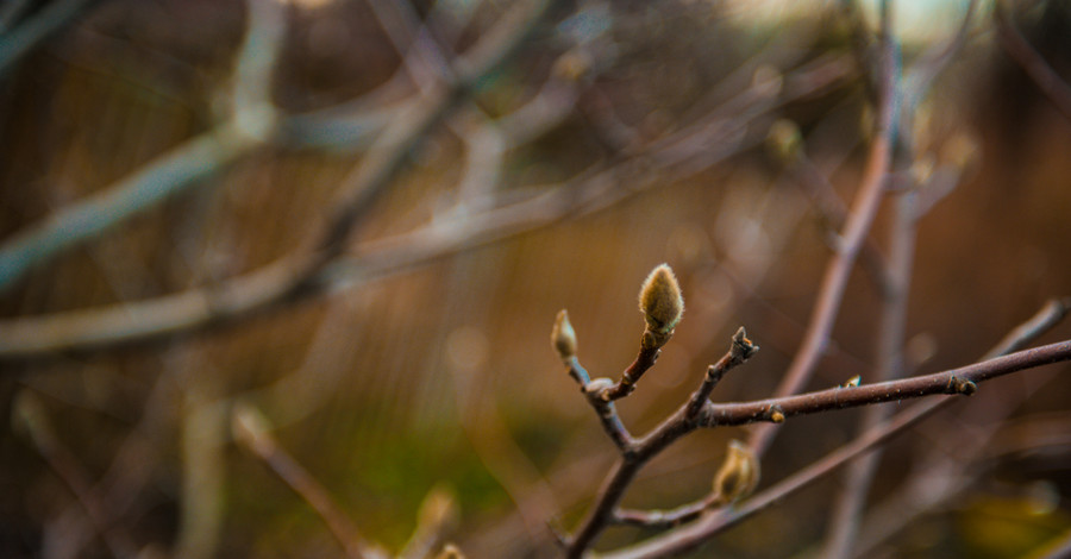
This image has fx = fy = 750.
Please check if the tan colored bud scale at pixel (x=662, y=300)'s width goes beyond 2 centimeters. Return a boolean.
False

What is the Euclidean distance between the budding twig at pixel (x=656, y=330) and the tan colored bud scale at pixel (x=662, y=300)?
Approx. 0.7 centimeters.

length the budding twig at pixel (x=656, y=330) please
Approx. 2.8 centimeters.

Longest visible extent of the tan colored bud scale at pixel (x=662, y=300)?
Approx. 1.4 centimeters.

